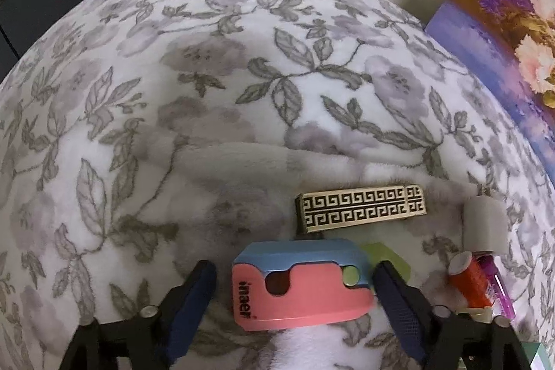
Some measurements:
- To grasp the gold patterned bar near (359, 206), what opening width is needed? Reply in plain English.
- The real-world width of the gold patterned bar near (359, 206) is close to 0.8 inches.
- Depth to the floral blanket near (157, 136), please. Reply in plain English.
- The distance from the camera to the floral blanket near (157, 136) is 4.9 inches.
